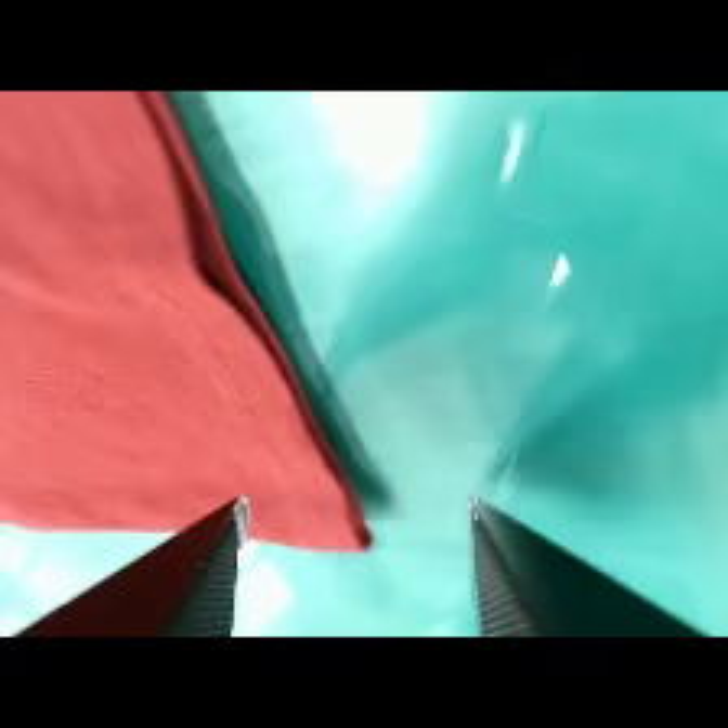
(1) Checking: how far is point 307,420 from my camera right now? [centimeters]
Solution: Looking through the camera, point 307,420 is about 17.9 centimeters away.
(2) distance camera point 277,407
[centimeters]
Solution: The camera sees point 277,407 at a depth of 17.8 centimeters.
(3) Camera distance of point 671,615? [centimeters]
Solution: The camera is separated from point 671,615 by 11.0 centimeters.
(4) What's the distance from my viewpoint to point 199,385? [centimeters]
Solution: The estimated depth of point 199,385 from the camera is 18.1 centimeters.
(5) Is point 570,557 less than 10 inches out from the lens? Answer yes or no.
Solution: Yes.
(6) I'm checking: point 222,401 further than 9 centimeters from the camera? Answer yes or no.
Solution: Yes.
